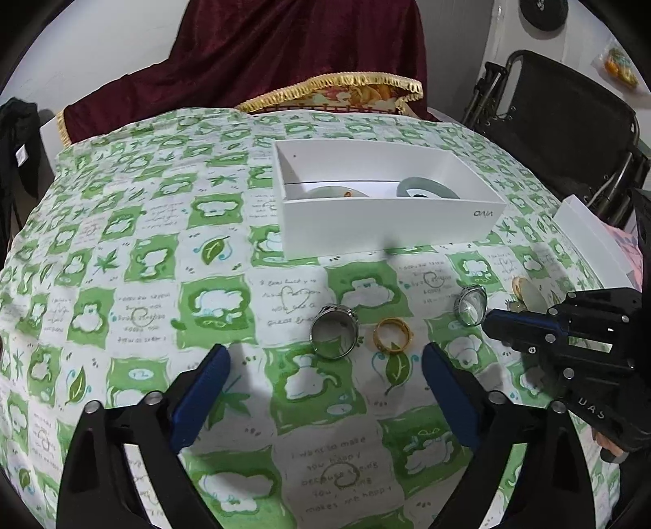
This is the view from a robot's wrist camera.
Query: Of pixel <167, 425> and pixel <416, 451>, which is a longer way from the camera?
Result: pixel <416, 451>
Query: Pixel <367, 191> to pixel <384, 222>, how far? Measure in inches. Number only.
Result: 3.2
Query: Along the viewing direction, how far away is pixel <273, 262>? Measure in inches. Number only.
Result: 6.2
Query: What's the distance from my viewpoint to pixel <206, 279>? Measure in inches. Number only.
Result: 5.5
Query: Tell me how far into the scene pixel <367, 191> sits, measured from the camera. Measure in inches. Number only.
Result: 8.7
Query: depth from camera for pixel <384, 222>
Measure in inches. Number only.
Result: 6.1
Query: distance camera pixel <171, 360>
Measure in inches. Number only.
Result: 4.2
